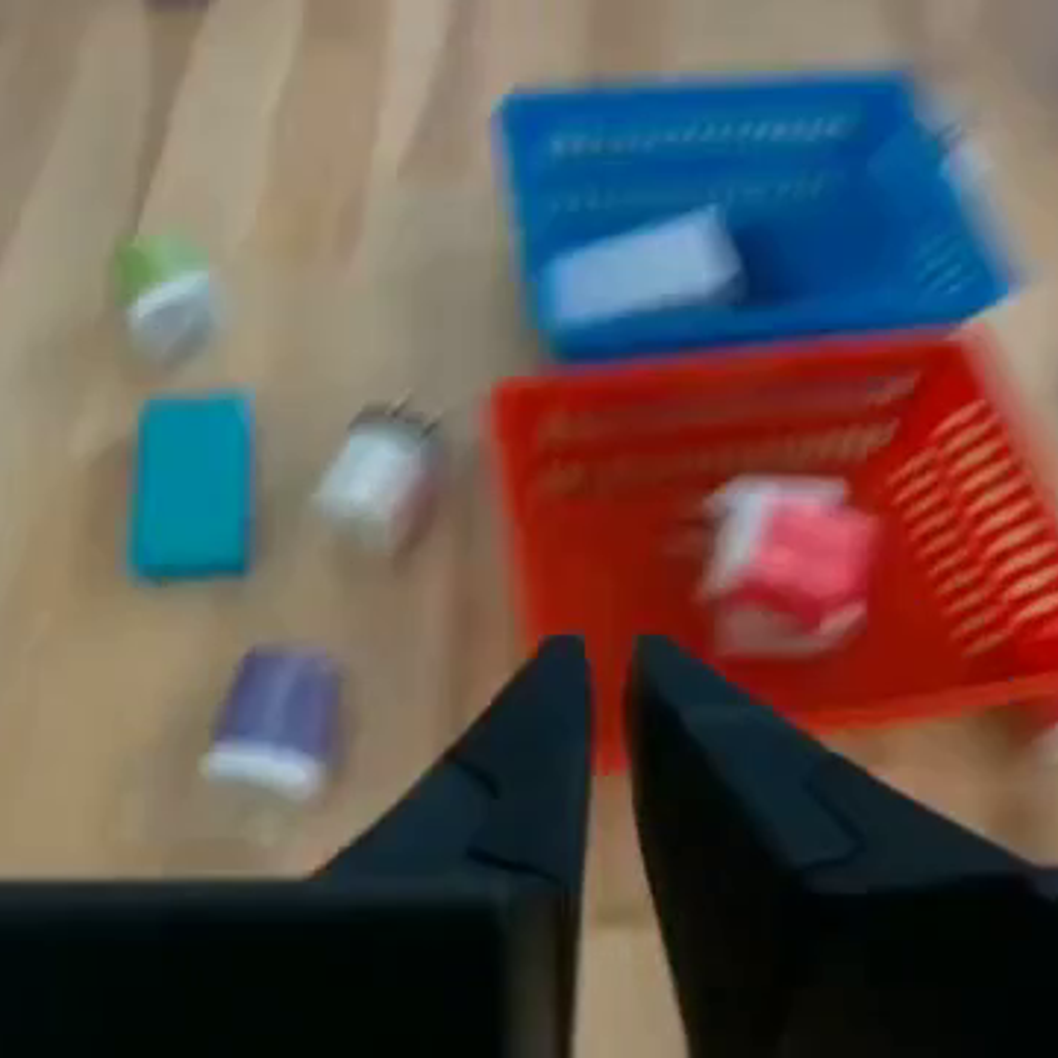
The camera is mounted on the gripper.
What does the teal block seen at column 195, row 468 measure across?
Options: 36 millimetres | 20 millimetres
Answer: 36 millimetres
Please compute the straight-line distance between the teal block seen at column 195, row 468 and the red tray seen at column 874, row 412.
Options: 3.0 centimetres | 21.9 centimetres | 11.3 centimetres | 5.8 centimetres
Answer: 21.9 centimetres
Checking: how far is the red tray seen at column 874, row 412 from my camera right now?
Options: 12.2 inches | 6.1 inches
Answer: 12.2 inches
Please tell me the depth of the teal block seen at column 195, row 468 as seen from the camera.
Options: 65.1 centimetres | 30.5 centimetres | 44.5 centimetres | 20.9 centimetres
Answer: 30.5 centimetres
